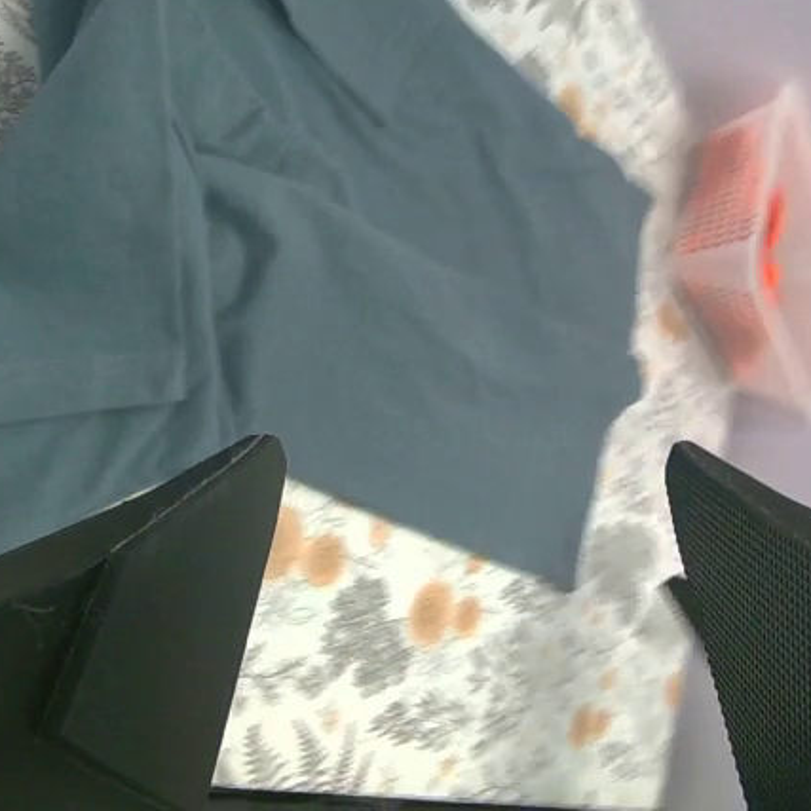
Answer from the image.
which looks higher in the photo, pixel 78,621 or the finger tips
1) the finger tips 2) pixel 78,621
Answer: 1
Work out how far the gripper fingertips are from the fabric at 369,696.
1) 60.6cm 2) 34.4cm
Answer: 2
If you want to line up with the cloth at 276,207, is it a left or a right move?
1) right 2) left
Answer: 2
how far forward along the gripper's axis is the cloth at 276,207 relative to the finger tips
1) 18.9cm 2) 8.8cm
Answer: 1
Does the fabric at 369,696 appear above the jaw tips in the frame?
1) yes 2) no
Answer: 2
